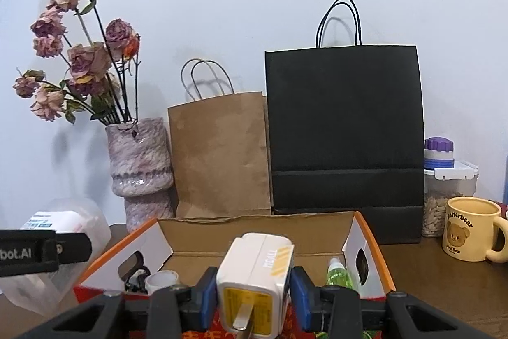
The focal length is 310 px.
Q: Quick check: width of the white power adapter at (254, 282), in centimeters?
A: approximately 3.1cm
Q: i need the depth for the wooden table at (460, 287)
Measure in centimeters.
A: approximately 33.1cm
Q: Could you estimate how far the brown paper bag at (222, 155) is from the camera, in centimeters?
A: approximately 57.9cm
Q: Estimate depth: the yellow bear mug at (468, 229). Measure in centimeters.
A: approximately 37.9cm
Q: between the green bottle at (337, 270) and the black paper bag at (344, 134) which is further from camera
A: the black paper bag
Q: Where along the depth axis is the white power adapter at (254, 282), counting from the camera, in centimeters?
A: approximately 12.6cm
